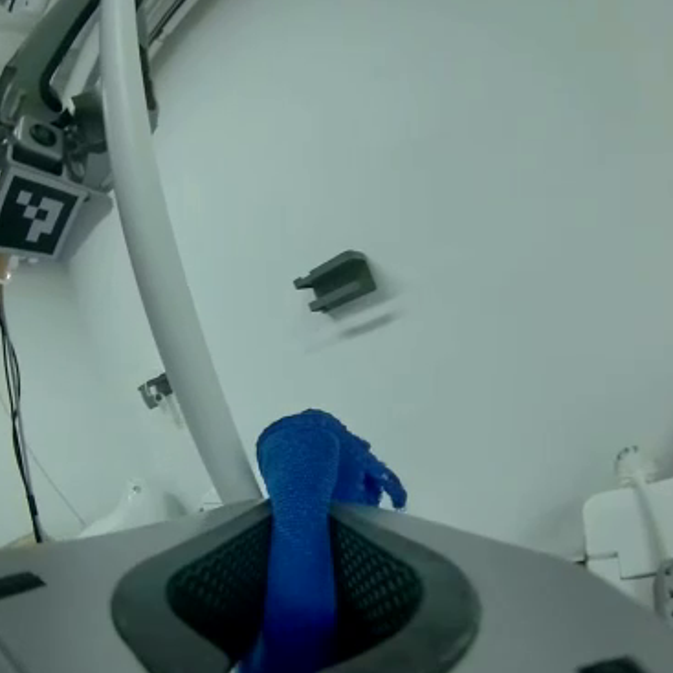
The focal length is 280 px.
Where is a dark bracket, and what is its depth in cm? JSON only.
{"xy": [338, 281], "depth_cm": 66.7}
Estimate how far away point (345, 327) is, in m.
0.75
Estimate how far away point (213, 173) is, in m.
0.86
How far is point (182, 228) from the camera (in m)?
1.02
